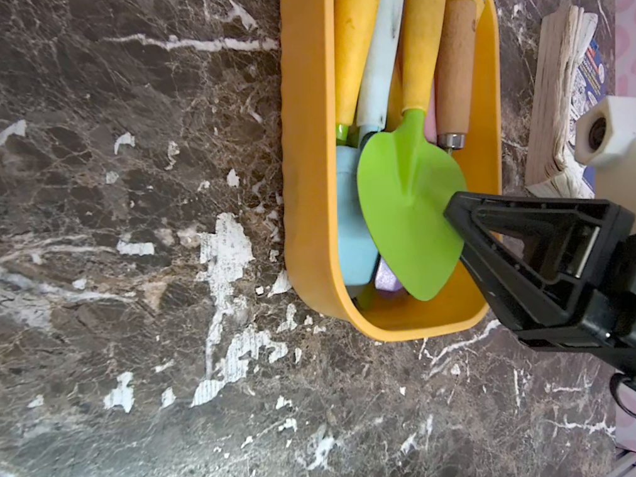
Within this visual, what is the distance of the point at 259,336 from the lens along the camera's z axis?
0.848 feet

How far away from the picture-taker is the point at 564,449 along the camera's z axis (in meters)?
0.506

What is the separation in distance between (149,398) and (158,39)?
0.586 ft

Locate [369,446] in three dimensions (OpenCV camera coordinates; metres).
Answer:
(0.038, 0.147, 0.308)

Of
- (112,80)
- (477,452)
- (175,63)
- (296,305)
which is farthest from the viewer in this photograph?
(477,452)

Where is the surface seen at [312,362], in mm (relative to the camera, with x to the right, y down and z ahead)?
(-4, 80, 281)

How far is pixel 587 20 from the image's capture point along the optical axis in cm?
48.8

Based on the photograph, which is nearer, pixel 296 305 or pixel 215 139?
pixel 215 139

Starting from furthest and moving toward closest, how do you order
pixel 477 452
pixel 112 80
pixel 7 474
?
pixel 477 452, pixel 112 80, pixel 7 474

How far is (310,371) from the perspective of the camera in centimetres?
27.9

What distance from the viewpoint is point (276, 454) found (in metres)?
0.260

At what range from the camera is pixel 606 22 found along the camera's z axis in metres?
0.643

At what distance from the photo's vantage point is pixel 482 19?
314 millimetres

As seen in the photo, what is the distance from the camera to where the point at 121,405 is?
20.9 cm

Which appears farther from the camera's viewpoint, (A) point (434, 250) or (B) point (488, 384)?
(B) point (488, 384)

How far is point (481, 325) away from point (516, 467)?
0.526 feet

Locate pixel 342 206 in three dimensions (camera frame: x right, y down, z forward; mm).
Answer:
(14, -17, 254)

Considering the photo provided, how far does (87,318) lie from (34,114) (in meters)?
0.092

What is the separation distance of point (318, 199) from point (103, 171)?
10.8 centimetres

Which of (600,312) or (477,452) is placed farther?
(477,452)

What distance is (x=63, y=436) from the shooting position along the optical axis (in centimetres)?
19.2

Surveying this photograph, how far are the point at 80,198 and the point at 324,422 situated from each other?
0.198 m

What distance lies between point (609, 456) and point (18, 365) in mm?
731
